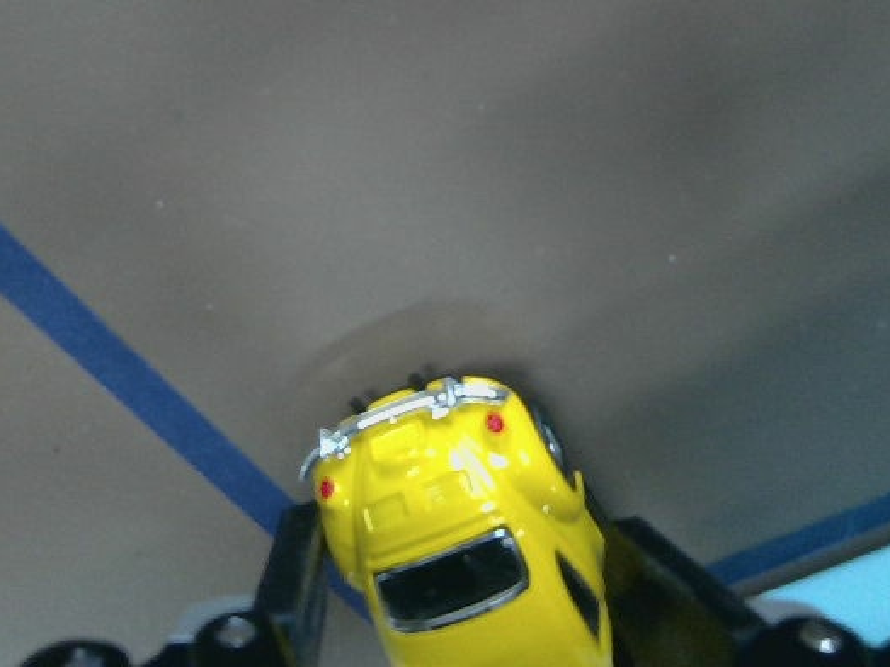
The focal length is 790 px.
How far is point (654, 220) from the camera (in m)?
0.131
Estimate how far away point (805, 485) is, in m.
0.165
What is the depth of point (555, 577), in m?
0.125
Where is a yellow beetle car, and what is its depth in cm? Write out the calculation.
Position in the image: (460, 526)
Endpoints: (350, 583), (584, 499)
Size in pixels = √((584 - 350)² + (583 - 499)²) = 249 px
Actual size ≈ 4.2 cm
Depth = focal length × actual size / size in pixels = 790 × 4.2 / 249 = 13.3 cm
